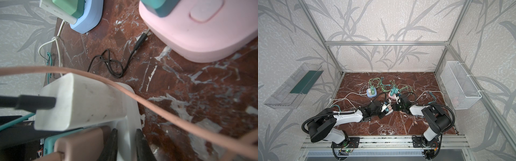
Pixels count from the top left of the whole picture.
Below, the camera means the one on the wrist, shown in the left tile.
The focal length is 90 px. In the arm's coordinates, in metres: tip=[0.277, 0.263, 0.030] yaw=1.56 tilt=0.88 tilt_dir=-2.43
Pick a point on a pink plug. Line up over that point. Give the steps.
Pink plug: pixel (78, 143)
Spot straight below the gripper: (124, 132)
Offset right in the image ≈ -0.017 m
Offset up in the image ≈ 0.000 m
Image right, in the arm's axes = (cos(yaw), sin(yaw)) = (cos(1.56), sin(1.56)) = (0.011, 1.000)
Image up, in the arm's axes = (-sin(yaw), cos(yaw)) = (-1.000, 0.011)
Move = offset right × image right + offset up × image up = -0.017 × (0.011, 1.000) + 0.000 × (-1.000, 0.011) = (0.000, -0.017) m
Target = tip + move = (0.277, 0.263) + (0.000, -0.017) = (0.277, 0.246) m
Distance to move = √(0.000² + (-0.017)²) = 0.017 m
Already lined up (within 0.02 m)? 0.017 < 0.02, so yes
